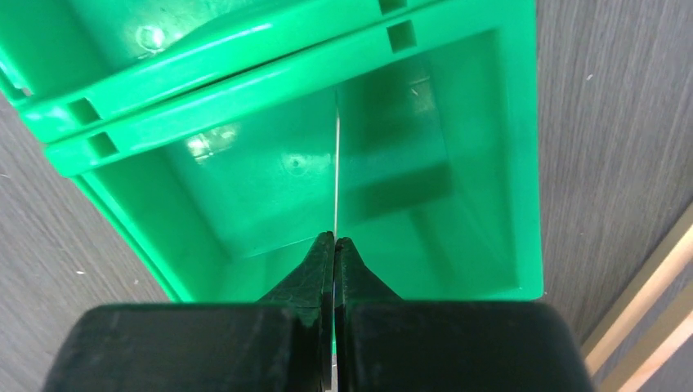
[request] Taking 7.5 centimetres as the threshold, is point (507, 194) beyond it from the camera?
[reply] Yes
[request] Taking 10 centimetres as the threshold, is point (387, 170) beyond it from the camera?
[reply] Yes
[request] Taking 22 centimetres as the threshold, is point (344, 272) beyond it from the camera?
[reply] No
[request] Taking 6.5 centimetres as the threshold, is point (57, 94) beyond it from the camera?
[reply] Yes
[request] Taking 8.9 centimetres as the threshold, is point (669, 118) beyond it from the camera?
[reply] Yes
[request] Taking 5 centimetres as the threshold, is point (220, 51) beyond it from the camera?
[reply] Yes
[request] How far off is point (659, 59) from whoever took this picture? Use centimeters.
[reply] ~17.9 centimetres
